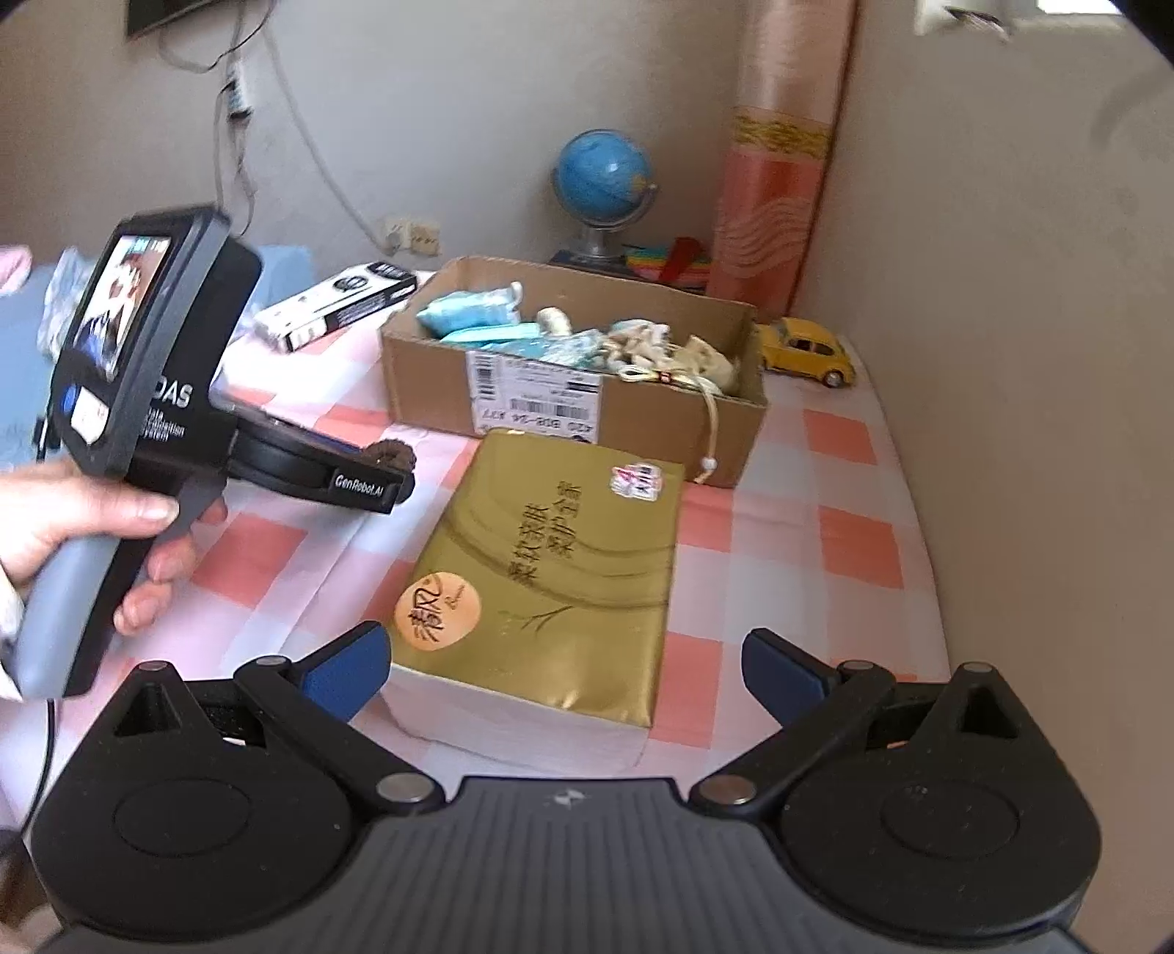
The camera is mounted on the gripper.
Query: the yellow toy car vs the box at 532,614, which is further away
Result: the yellow toy car
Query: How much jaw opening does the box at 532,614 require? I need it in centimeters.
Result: 9.1 cm
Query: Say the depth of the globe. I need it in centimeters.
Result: 92.0 cm
